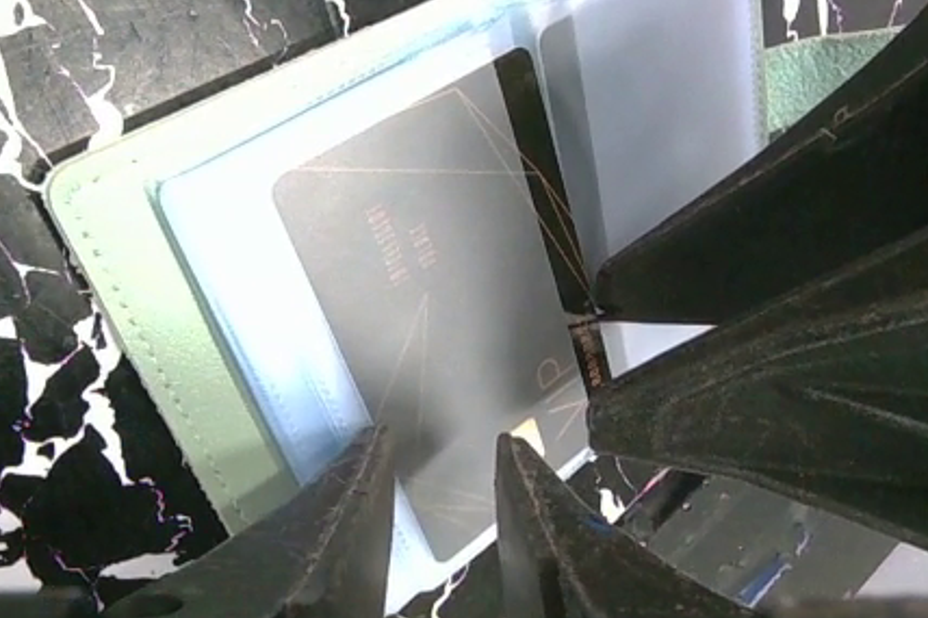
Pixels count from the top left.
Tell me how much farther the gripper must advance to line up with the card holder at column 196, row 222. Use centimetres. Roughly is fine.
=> 1 centimetre
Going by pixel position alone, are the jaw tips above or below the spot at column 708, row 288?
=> below
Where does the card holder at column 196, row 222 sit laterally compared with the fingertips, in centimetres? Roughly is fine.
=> left: 4 centimetres
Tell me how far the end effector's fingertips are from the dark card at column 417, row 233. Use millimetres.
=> 38 millimetres
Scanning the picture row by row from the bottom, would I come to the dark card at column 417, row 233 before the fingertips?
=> no
